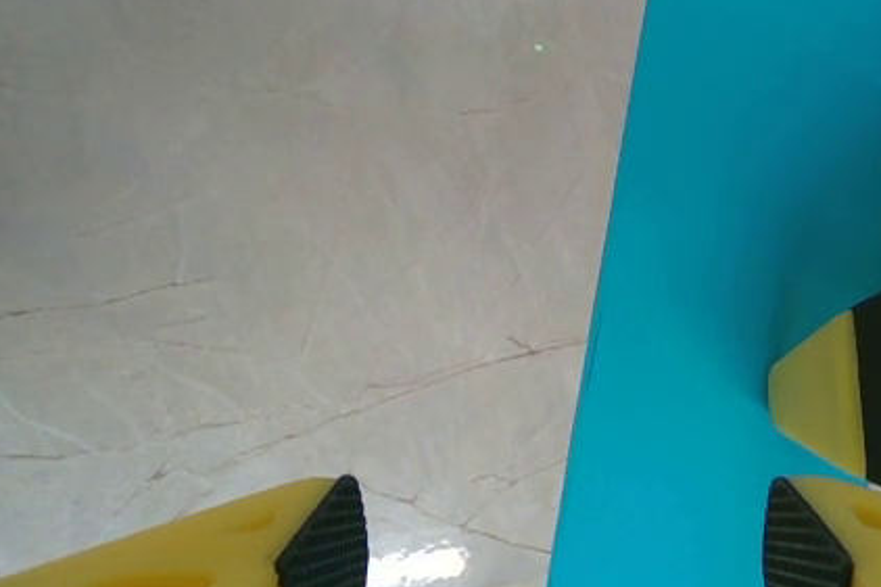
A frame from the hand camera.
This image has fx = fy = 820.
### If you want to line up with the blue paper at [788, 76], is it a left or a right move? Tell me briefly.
Right, judging by the image.

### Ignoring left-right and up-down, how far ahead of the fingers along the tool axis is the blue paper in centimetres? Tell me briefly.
Looks like 14.3 centimeters.

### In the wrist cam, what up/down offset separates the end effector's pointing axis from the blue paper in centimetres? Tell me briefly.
Estimate: 0.9 centimeters up.

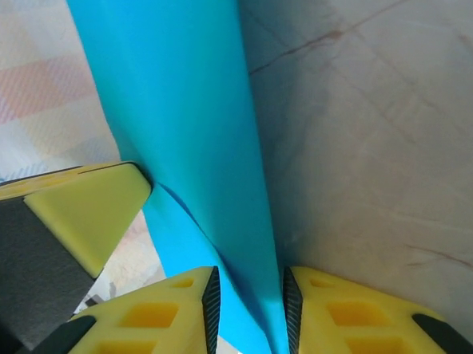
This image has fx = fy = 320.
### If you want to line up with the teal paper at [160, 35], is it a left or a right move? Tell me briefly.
Left, judging by the image.

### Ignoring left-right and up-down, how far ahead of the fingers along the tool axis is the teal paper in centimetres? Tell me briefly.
Looks like 1.9 centimeters.

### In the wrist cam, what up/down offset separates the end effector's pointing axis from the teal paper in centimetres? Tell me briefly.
Estimate: 6.7 centimeters up.

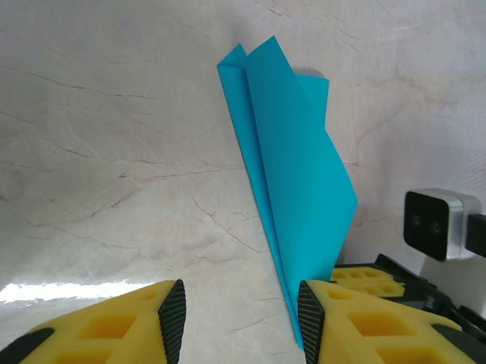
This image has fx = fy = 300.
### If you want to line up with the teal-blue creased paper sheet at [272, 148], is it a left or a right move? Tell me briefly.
Right, judging by the image.

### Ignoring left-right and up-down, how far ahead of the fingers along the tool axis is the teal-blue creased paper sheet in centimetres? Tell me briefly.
Looks like 7.8 centimeters.

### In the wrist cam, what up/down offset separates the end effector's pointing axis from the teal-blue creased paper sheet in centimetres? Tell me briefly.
Estimate: 2.1 centimeters up.

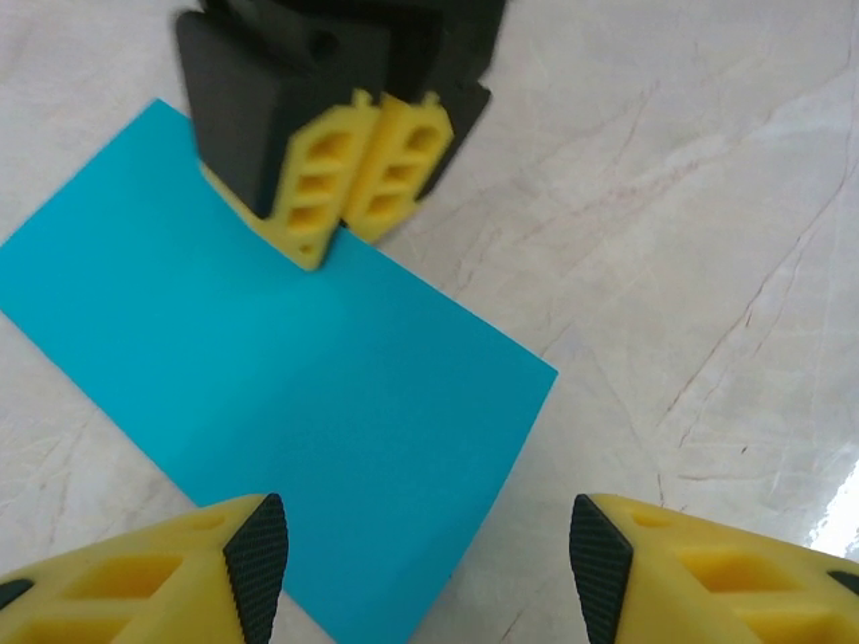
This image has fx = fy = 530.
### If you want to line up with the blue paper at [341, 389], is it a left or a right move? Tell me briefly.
Left, judging by the image.

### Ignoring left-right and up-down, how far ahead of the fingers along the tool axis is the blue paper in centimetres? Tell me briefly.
Looks like 5.9 centimeters.

